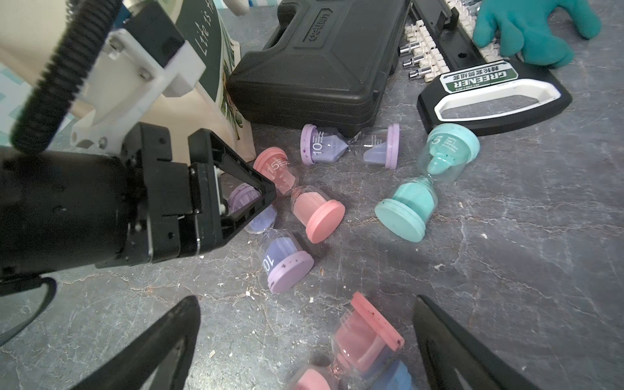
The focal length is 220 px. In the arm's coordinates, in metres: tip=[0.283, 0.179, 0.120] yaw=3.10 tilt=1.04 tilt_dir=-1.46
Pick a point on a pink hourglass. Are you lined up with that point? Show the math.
Pink hourglass: pixel (364, 334)
Going straight down, the gripper lands at: (339, 324)
Gap right in the picture ≈ 0.021 m
Gap up in the picture ≈ -0.007 m
Picture right, in the arm's axes = (cos(yaw), sin(yaw)) = (cos(3.10), sin(3.10)) = (-0.999, 0.042)
Picture up, in the arm's axes = (-sin(yaw), cos(yaw)) = (-0.042, -0.999)
Move = gap right × picture right + gap up × picture up = 0.021 × (-0.999, 0.042) + (-0.007) × (-0.042, -0.999) = (-0.021, 0.008) m
Goal = tip + move = (0.283, 0.179) + (-0.021, 0.008) = (0.262, 0.187) m
Length of the move = √((-0.021)² + 0.008²) = 0.022 m
Lined up (within 0.02 m)? 0.022 ≥ 0.02, so no
